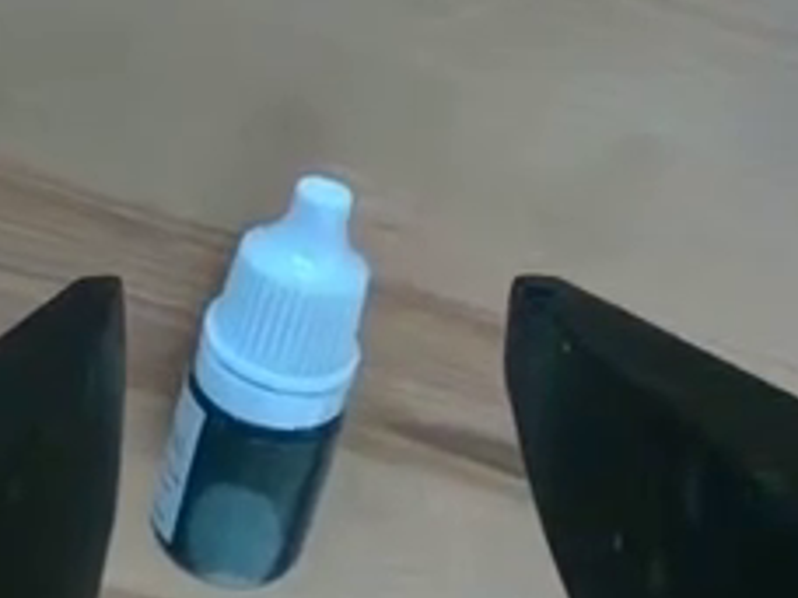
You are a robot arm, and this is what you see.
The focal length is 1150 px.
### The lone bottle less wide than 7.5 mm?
No

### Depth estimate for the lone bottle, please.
124 mm

